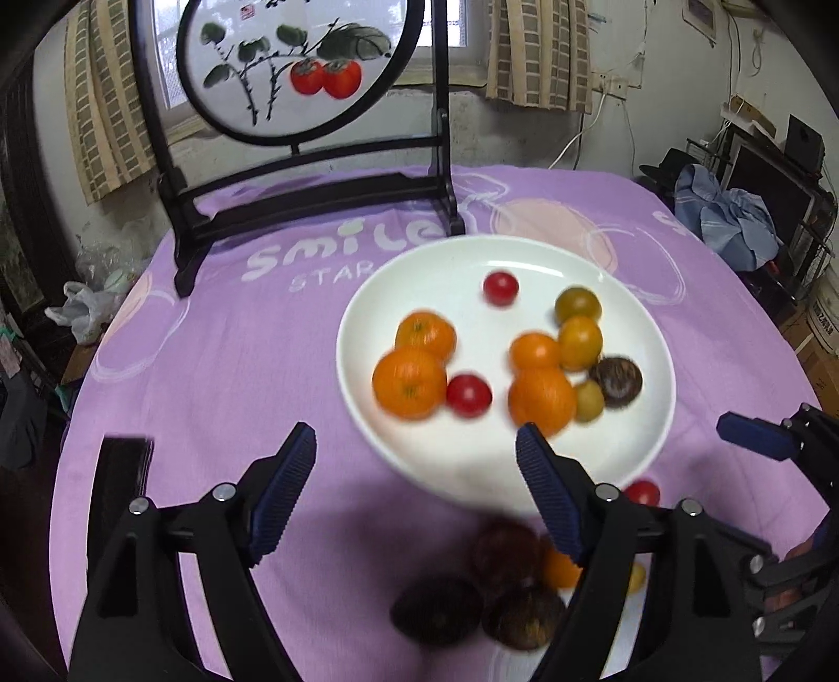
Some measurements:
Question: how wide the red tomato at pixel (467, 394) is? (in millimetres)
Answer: 29 millimetres

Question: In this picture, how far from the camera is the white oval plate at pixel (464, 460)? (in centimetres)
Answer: 18.6 centimetres

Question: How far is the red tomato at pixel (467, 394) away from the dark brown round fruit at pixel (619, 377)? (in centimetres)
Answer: 11.3 centimetres

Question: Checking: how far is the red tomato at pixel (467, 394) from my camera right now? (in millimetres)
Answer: 193 millimetres

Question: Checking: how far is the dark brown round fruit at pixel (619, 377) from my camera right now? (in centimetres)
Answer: 19.5 centimetres

